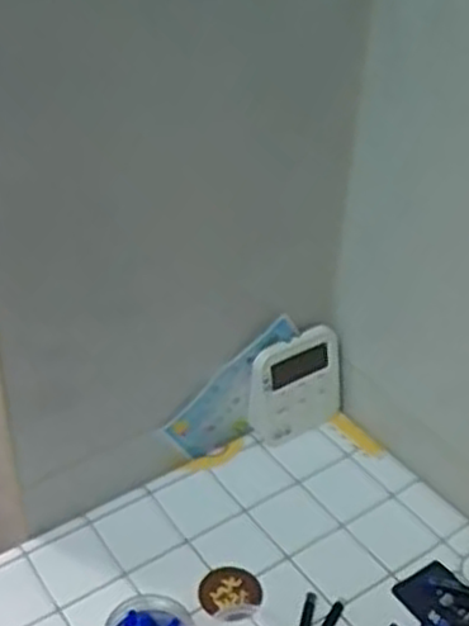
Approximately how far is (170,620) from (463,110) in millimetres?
348

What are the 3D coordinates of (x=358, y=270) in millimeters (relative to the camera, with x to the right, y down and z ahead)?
(91, -31, 656)

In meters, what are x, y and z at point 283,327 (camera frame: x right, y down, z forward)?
(0.035, 0.011, 0.642)

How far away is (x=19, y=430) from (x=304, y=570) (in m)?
0.239

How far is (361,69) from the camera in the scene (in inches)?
22.56

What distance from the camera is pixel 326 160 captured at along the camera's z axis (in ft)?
2.041

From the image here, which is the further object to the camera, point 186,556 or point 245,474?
point 245,474

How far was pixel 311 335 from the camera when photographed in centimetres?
66.0

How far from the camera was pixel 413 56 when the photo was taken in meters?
0.547

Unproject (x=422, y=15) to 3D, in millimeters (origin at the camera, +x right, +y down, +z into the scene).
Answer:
(111, -176, 528)

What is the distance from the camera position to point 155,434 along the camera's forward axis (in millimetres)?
611

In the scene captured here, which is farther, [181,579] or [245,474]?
[245,474]

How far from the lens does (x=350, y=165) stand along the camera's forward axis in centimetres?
61.8

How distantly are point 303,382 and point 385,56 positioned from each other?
9.47 inches

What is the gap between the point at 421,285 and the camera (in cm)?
61.6

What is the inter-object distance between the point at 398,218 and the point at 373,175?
35 mm

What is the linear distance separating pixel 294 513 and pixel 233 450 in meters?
0.076

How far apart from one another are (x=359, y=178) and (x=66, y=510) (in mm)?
307

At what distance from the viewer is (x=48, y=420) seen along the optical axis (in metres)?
0.670

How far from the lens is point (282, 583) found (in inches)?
22.32
